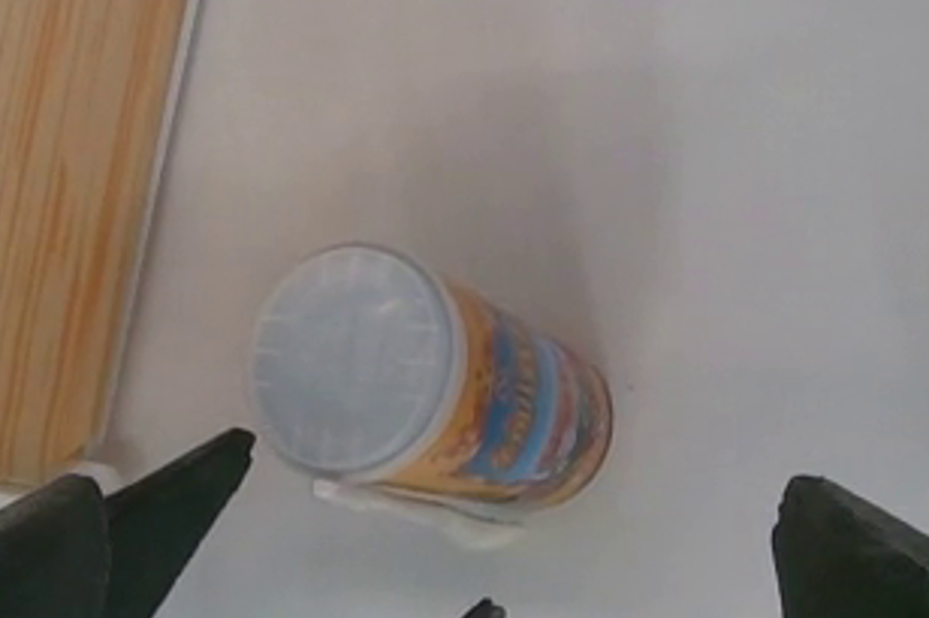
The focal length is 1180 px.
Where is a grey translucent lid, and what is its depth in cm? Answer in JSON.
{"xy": [354, 363], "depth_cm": 31.6}
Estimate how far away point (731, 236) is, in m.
0.424
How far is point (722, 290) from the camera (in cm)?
42.2
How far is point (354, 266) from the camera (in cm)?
32.1
